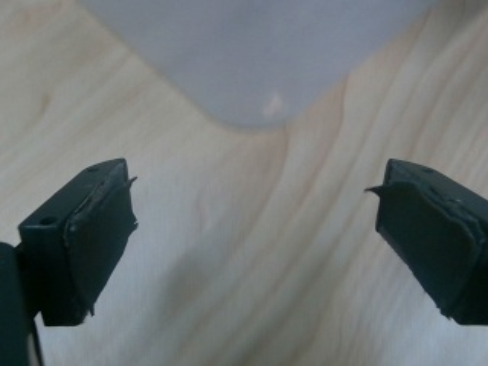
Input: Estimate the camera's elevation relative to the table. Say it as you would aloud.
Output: Twelve centimetres
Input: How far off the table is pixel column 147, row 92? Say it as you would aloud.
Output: Zero centimetres
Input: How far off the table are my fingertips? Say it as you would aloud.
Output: Three centimetres
